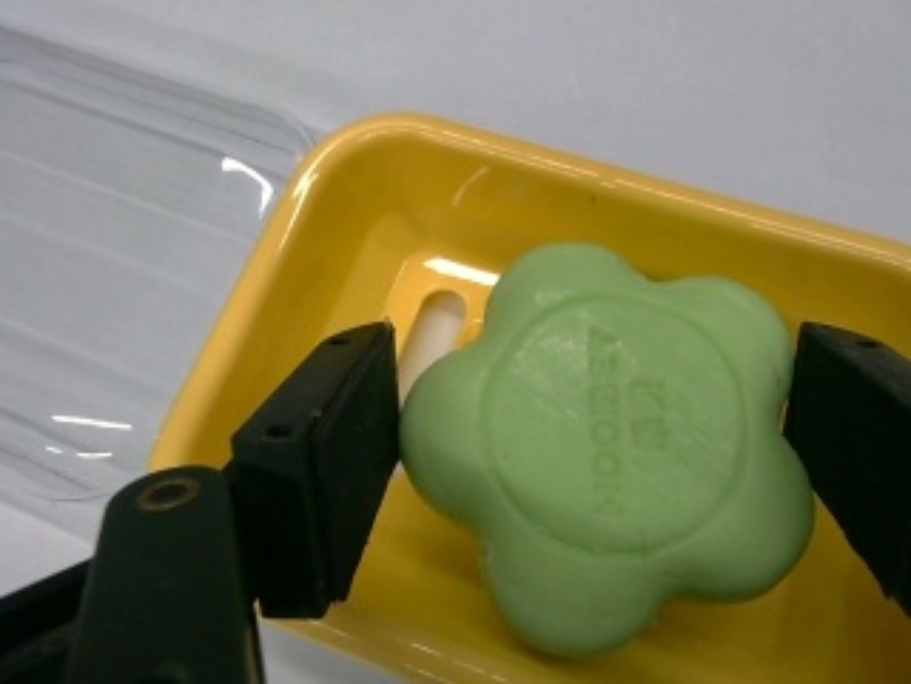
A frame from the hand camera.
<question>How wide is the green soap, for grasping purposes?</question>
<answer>5.6 cm.</answer>
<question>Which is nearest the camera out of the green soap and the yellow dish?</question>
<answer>The green soap.</answer>
